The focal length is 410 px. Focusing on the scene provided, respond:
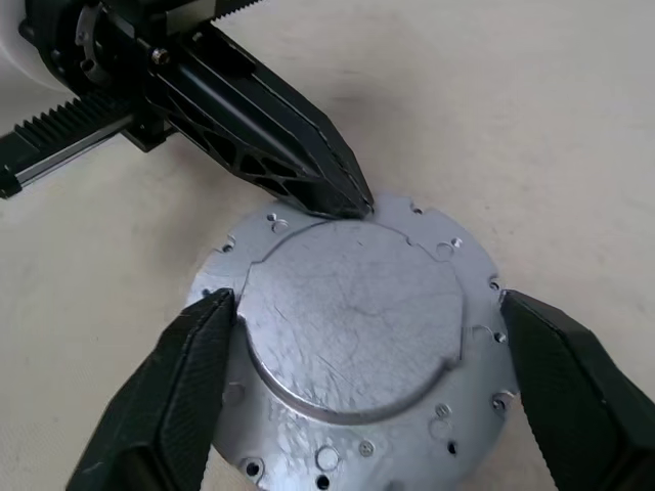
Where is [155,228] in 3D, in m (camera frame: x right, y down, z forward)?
(-0.068, -0.006, 0.164)

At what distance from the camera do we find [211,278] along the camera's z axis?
0.351 feet

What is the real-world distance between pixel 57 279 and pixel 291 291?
0.108m

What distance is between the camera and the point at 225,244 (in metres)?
0.112

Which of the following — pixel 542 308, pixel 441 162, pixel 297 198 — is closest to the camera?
pixel 542 308

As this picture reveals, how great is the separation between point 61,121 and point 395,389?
0.370 feet

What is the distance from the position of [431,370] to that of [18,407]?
135mm

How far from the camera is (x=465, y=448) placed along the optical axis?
0.273ft

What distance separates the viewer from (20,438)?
12.8 centimetres

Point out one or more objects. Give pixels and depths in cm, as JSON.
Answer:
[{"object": "lid", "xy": [353, 339], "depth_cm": 9.4}]

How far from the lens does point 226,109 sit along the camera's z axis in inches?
4.45

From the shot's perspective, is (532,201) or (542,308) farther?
(532,201)

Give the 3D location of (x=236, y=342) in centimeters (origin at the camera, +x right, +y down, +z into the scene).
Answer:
(-2.1, 2.3, 9.7)

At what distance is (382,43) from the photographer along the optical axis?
22.5cm

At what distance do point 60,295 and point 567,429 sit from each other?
0.164 m

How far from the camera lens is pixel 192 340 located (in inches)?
3.01

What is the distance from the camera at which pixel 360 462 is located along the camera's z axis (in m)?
0.081

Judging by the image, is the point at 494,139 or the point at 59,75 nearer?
the point at 59,75
